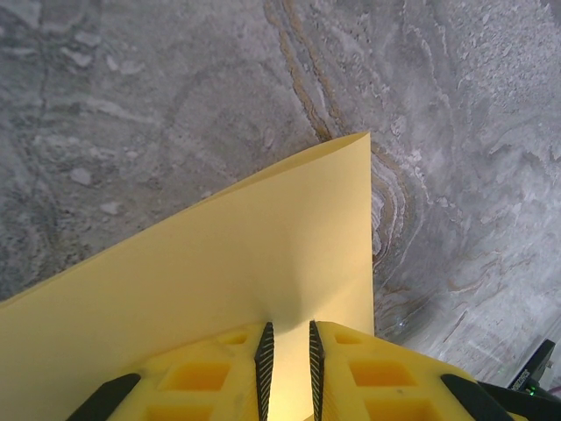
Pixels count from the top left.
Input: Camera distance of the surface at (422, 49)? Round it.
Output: 9 centimeters.
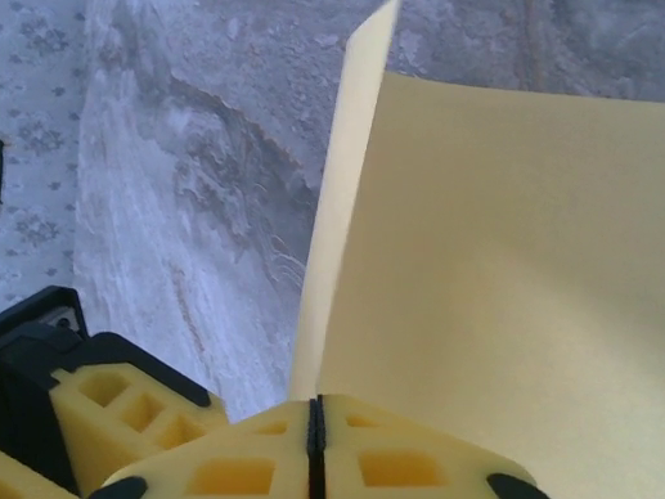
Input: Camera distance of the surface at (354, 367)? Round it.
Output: 15 centimeters.
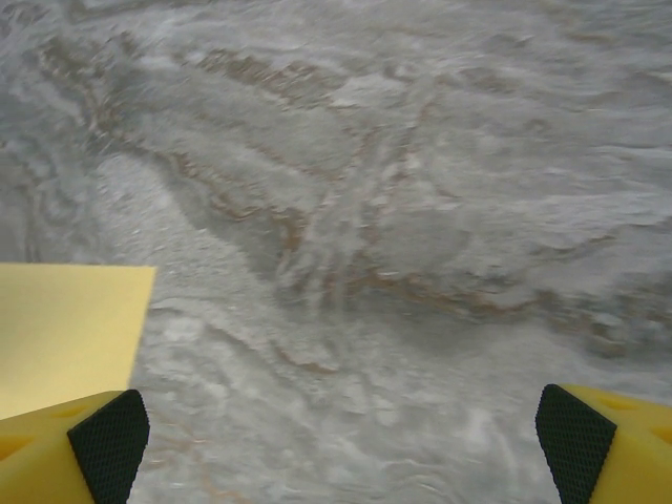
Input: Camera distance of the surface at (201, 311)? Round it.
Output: 24 centimeters.
